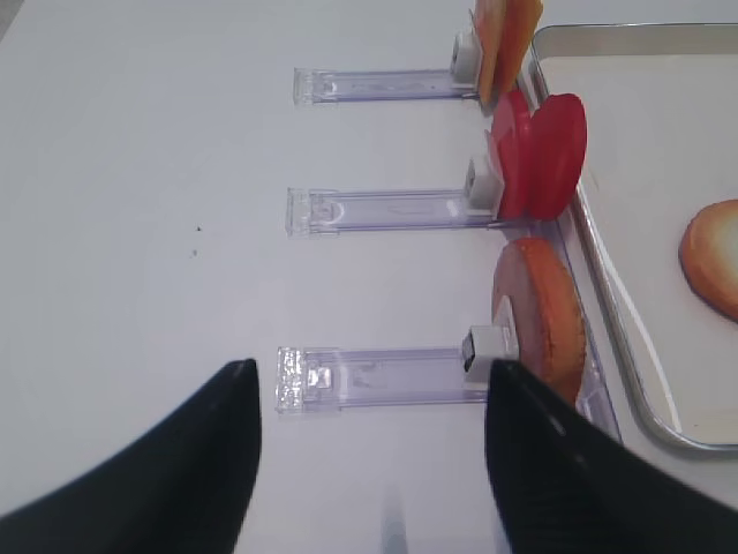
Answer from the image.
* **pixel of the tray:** (x=629, y=347)
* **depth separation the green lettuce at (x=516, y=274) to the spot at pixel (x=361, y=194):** Not in frame.
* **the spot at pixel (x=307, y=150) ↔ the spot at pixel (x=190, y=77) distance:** 5 in.
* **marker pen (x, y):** Not in frame.
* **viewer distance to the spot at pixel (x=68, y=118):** 18 in.
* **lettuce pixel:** Not in this picture.
